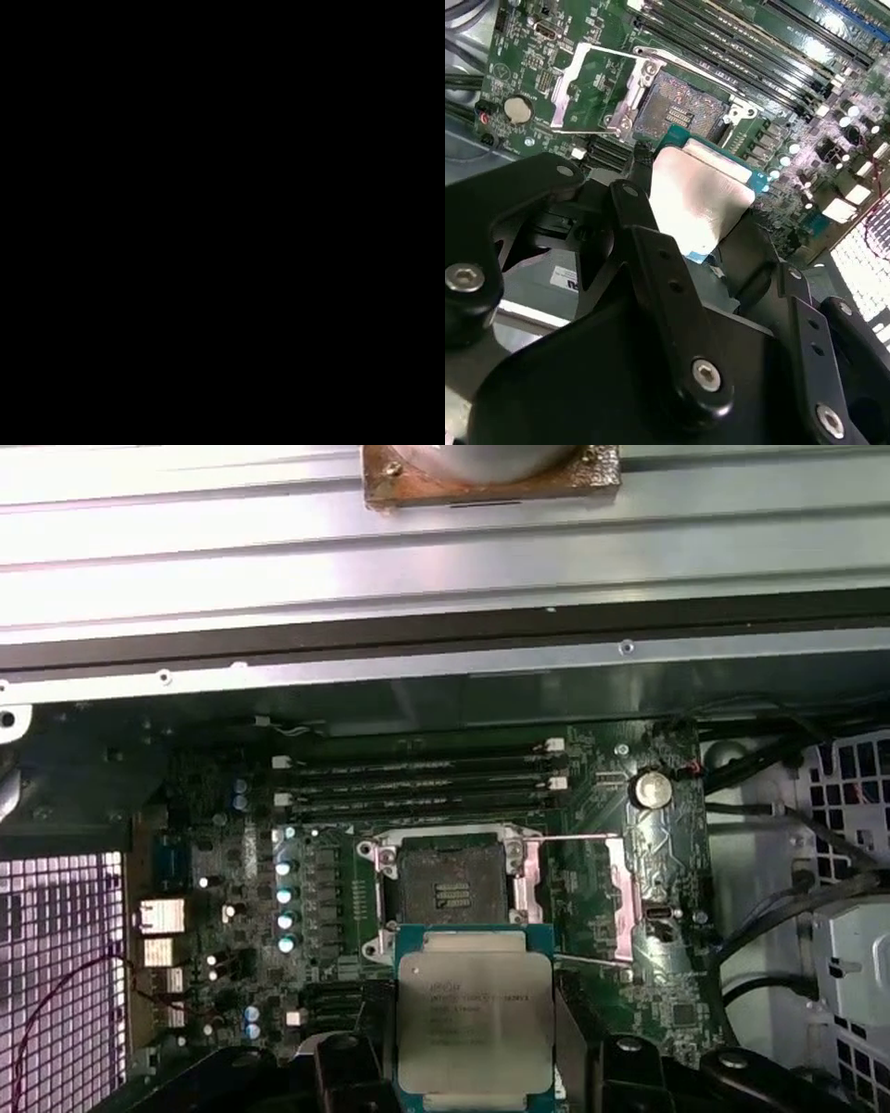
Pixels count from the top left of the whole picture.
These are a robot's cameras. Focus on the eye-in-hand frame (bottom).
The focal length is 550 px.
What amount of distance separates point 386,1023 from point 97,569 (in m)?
0.35

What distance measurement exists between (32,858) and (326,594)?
21.1 centimetres

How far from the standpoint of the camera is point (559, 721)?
30.8 centimetres

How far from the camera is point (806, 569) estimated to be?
330 millimetres

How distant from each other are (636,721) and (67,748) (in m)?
0.27

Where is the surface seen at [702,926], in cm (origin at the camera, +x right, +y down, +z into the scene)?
(14.2, 7.7, 30.1)

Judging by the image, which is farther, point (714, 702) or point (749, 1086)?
point (714, 702)

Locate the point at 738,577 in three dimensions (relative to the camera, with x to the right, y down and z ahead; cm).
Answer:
(18.0, -12.5, 33.2)

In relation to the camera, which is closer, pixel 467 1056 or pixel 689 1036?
pixel 467 1056

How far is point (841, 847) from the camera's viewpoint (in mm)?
282

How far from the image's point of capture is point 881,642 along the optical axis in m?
0.16

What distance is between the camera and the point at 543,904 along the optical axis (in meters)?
0.30

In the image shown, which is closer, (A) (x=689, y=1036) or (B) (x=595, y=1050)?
(B) (x=595, y=1050)

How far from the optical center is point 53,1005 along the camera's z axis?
22.3 cm

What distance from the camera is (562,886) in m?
0.30

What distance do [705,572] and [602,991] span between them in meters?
0.25

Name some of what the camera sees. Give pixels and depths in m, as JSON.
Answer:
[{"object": "thin locking lever", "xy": [575, 836], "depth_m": 0.305}, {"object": "cpu cover", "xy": [573, 893], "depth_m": 0.304}]

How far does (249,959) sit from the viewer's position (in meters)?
0.30
